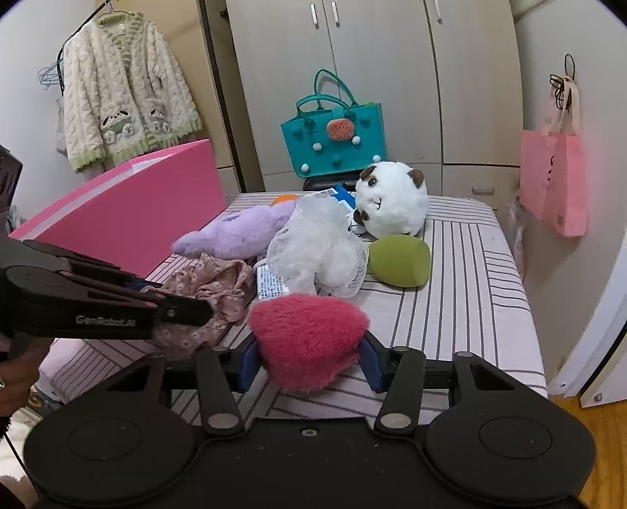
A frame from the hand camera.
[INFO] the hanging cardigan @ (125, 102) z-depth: 74 centimetres
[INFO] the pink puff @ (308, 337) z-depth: 13 centimetres
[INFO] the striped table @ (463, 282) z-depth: 21 centimetres
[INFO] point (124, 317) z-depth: 12 centimetres
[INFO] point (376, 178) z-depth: 24 centimetres
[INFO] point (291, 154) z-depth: 84 centimetres
